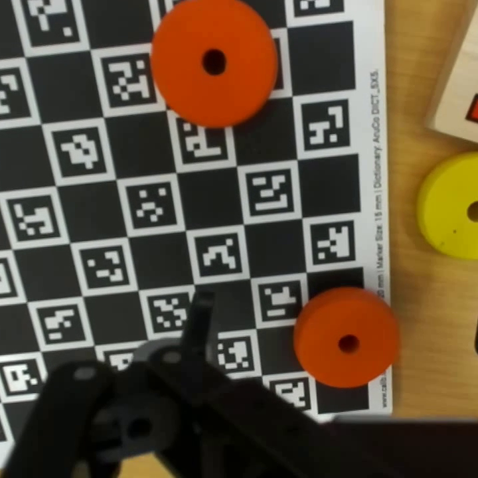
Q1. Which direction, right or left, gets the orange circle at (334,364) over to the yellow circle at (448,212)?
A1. right

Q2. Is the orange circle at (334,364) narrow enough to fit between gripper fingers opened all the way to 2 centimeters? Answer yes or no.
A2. No

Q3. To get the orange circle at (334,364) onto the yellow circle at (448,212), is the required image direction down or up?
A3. up

